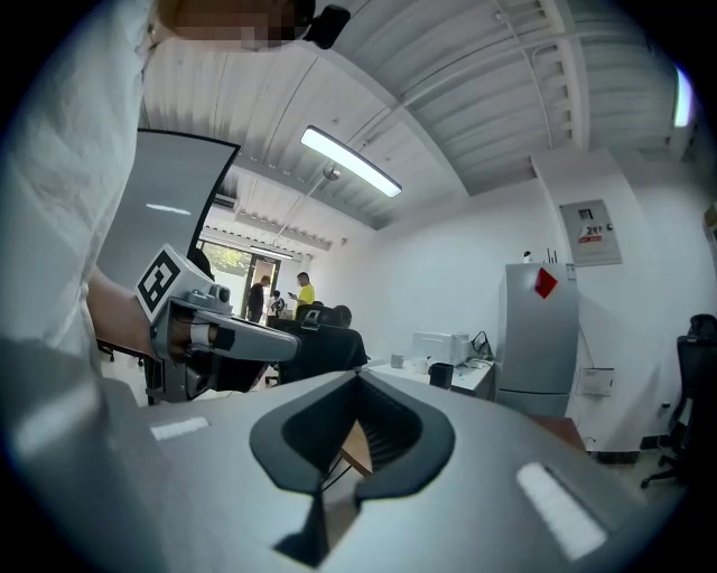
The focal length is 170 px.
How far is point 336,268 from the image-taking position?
3.93 metres

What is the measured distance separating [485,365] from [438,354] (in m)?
0.55

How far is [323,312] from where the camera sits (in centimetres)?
102.4

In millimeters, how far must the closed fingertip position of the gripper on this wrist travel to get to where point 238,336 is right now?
117

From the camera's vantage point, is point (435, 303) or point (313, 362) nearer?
point (313, 362)

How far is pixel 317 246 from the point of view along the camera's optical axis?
418.0 centimetres

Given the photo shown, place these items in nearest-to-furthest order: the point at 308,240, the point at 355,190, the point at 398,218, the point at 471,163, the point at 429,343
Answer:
the point at 429,343
the point at 471,163
the point at 355,190
the point at 398,218
the point at 308,240

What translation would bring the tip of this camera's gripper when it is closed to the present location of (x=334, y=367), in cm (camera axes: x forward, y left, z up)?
(85.5, 15.4, -44.1)

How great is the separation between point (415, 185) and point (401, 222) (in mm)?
681

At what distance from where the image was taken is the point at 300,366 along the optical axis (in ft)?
3.03

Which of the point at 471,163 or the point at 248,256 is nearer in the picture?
the point at 471,163

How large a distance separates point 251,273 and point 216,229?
1.62 meters

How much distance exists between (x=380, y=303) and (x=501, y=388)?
2013mm

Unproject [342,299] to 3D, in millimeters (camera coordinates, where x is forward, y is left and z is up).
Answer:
(3517, 393, -275)

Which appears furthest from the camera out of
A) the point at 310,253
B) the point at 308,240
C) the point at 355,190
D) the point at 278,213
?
the point at 310,253

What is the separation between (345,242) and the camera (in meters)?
3.85

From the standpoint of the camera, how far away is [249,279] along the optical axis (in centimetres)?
436.1

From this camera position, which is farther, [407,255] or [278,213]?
[278,213]

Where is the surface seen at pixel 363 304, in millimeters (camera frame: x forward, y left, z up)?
(2984, -45, -332)

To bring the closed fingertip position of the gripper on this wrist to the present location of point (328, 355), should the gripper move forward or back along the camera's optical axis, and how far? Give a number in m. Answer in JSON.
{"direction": "forward", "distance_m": 0.845}

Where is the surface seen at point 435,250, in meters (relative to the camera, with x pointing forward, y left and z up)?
(2.123, -0.988, 0.483)

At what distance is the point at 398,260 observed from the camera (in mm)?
2584

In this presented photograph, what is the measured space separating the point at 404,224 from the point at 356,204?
2.850 ft

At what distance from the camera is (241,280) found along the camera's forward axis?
425.5 centimetres

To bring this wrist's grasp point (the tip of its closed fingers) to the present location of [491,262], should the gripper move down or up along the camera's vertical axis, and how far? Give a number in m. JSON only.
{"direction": "up", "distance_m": 0.312}

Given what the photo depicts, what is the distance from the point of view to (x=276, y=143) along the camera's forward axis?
5.037 feet

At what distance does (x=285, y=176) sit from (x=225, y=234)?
3.31m
